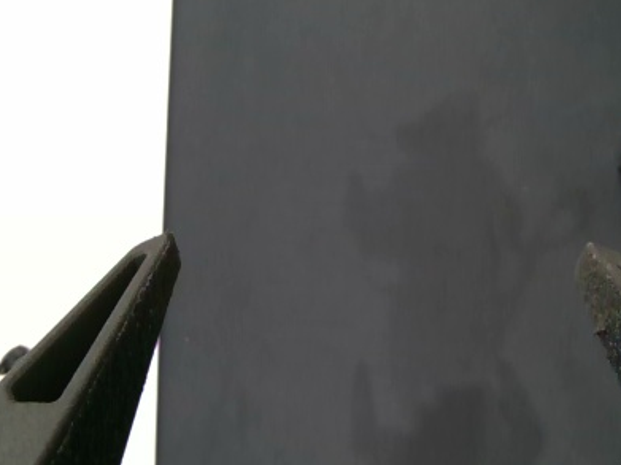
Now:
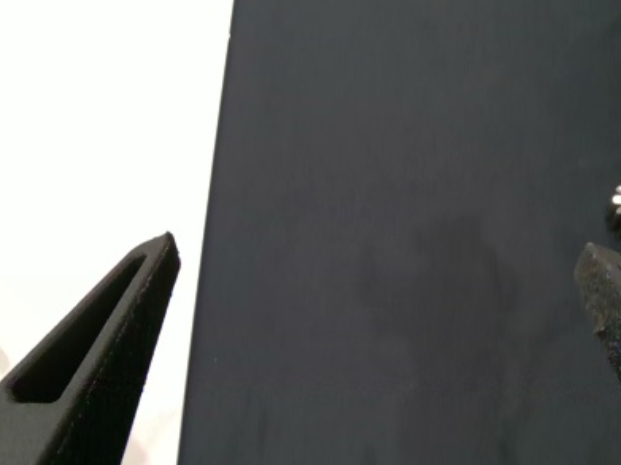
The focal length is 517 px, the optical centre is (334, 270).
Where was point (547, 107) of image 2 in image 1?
[554, 30]
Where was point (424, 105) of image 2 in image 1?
[409, 32]
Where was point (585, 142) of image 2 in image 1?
[598, 74]
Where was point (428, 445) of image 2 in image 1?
[419, 428]
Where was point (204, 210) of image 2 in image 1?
[161, 168]
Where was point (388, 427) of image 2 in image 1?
[376, 410]
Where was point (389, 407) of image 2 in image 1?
[377, 388]
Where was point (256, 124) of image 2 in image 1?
[214, 61]
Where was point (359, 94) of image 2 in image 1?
[332, 20]
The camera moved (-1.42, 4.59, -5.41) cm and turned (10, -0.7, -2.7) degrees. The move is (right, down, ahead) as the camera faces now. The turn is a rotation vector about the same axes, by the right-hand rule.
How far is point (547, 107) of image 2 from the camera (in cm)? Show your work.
Same point in image 1: (554, 30)
Lens distortion: small
Without the rotation = (554, 30) rotated by (-10, 0.7, 2.7) degrees = (556, 141)
Shift in y = 141 - 107 = 34 px
Pixels from centre = 141 - 270 = -129 px
Depth = (focal length * move down - pixels from centre * move ahead) / shift = (517 * 4.59 - (-129) * (-5.41)) / 34 = (2373.03 - 697.89) / 34 = 1675.14 / 34 = 49.3 cm
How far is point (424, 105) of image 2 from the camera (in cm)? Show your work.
Same point in image 1: (409, 32)
Lens distortion: small
Without the rotation = (409, 32) rotated by (-10, 0.7, 2.7) degrees = (419, 137)
Shift in y = 137 - 105 = 32 px
Pixels from centre = 137 - 270 = -133 px
Depth = (focal length * move down - pixels from centre * move ahead) / shift = (517 * 4.59 - (-133) * (-5.41)) / 32 = (2373.03 - 719.53) / 32 = 1653.5 / 32 = 51.7 cm
